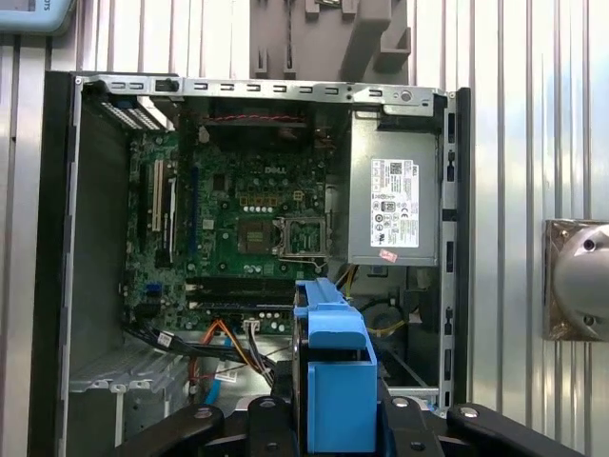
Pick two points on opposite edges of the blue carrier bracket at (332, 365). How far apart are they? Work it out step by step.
True size ≈ 2.1 cm
Edge pixels: (307, 368), (376, 362)
Apparent size = √((376 - 307)² + (368 - 362)²) = 69 px
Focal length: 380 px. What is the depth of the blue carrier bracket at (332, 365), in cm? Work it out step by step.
Distance = focal length × true size / apparent size = 380 × 2.1 / 69 = 11.6 cm
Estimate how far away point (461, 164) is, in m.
0.32
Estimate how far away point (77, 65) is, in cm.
48.8
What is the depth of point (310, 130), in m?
0.36
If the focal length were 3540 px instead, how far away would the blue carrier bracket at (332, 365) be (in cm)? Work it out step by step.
Distance = focal length × true size / apparent size = 3540 × 2.1 / 69 = 107.7 cm
